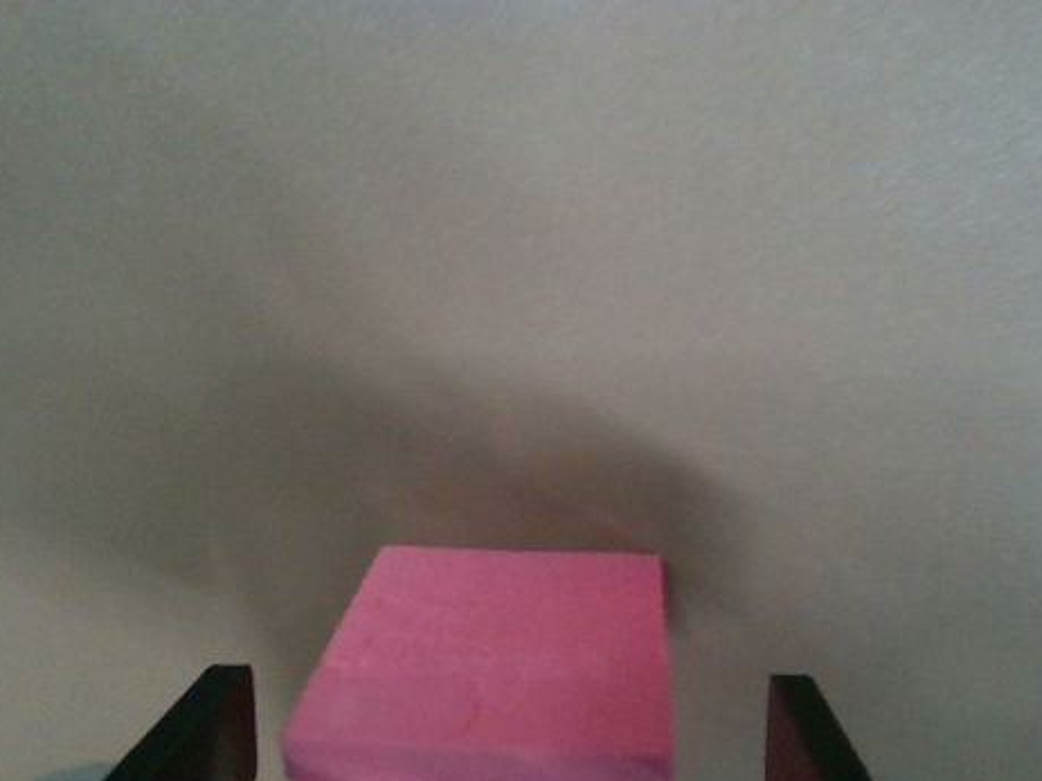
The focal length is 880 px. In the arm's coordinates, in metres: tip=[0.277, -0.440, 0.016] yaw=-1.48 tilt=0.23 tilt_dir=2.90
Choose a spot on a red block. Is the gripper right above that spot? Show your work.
Red block: at (480, 752)
Spot straight below the gripper: (512, 717)
Error right in the image ≈ 0.001 m
Error up in the image ≈ 0.022 m (measured in the arm's xy plane; from this camera angle, the point appears below the landing spot)
Image right, in the arm's axes = (cos(yaw), sin(yaw)) = (cos(-1.48), sin(-1.48)) = (0.091, -0.996)
Image up, in the arm's axes = (-sin(yaw), cos(yaw)) = (0.996, 0.091)
Move = error right · image right + error up · image up = 0.001 · (0.091, -0.996) + 0.022 · (0.996, 0.091) = (0.022, 0.001) m
Target = tip + move = (0.277, -0.440) + (0.022, 0.001) = (0.299, -0.439) m
Length of the move = √(0.022² + 0.001²) = 0.022 m
Lined up (within 0.02 m)? 0.022 ≥ 0.02, so no
